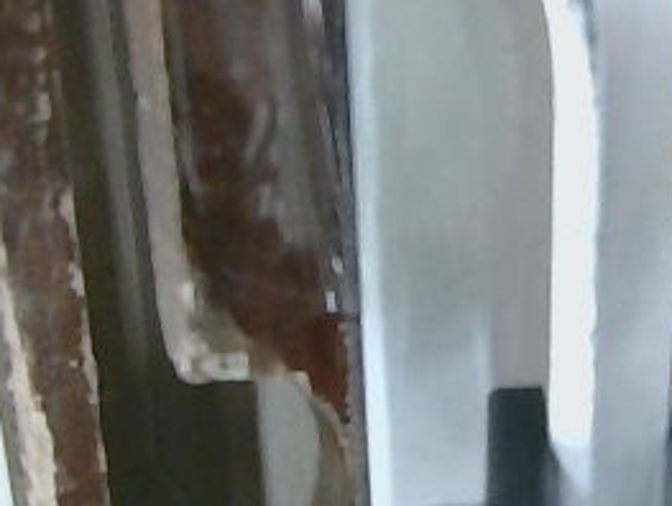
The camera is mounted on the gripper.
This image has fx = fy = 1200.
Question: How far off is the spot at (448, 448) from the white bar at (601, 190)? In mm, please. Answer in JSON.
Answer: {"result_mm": 51}

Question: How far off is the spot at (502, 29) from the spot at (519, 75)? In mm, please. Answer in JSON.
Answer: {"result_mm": 6}

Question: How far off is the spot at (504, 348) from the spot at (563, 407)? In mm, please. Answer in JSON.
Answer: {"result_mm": 19}

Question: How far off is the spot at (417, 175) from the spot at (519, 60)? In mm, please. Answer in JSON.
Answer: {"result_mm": 17}

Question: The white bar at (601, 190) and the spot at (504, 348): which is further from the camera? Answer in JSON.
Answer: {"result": "spot at (504, 348)"}

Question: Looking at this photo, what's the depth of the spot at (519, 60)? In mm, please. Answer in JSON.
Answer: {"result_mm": 131}

